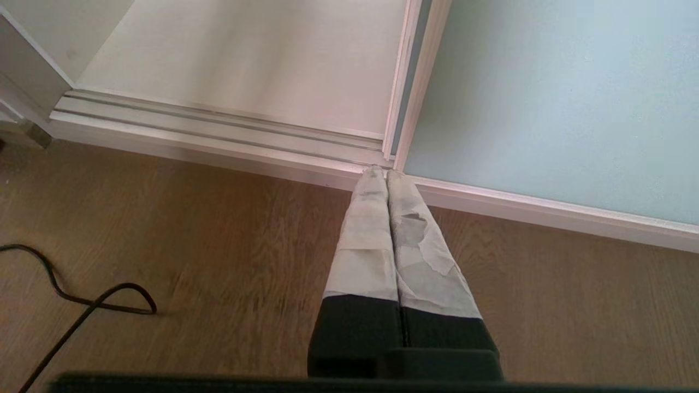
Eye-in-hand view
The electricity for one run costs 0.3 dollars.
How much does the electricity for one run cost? It costs 0.3 dollars.
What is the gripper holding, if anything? Nothing; its fingers are closed together.
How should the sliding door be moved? Push it gently sideways along its track rather than pulling it outward.
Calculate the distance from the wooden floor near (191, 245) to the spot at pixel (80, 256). 21.1 centimeters.
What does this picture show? A gripper with its fingers wrapped in pale tape points at the edge of a sliding door panel, above a brown wood-look floor with a dark cable on it.
